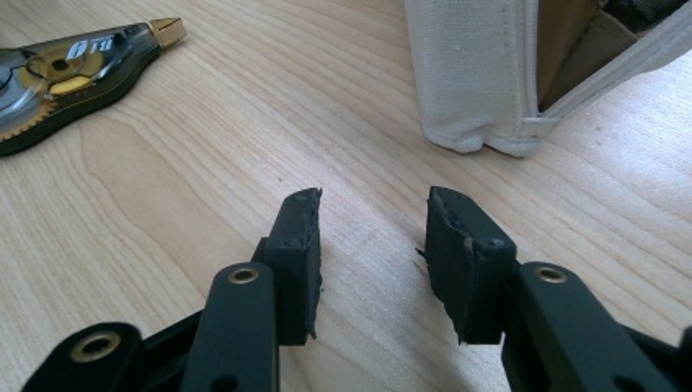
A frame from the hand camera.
[request] distance from camera to point (x=358, y=90)? Use a full sentence.
[reply] From the viewpoint of this photo, point (x=358, y=90) is 15.0 cm away.
[request] distance from camera to point (x=407, y=131)? Use a full sentence.
[reply] From the viewpoint of this photo, point (x=407, y=131) is 13.7 cm away.
[request] distance from camera to point (x=361, y=157)? Use a full sentence.
[reply] From the viewpoint of this photo, point (x=361, y=157) is 13.1 cm away.
[request] distance from camera to point (x=173, y=134)? Use a full sentence.
[reply] From the viewpoint of this photo, point (x=173, y=134) is 13.9 cm away.
[request] distance from camera to point (x=177, y=314)? Use a full sentence.
[reply] From the viewpoint of this photo, point (x=177, y=314) is 10.2 cm away.
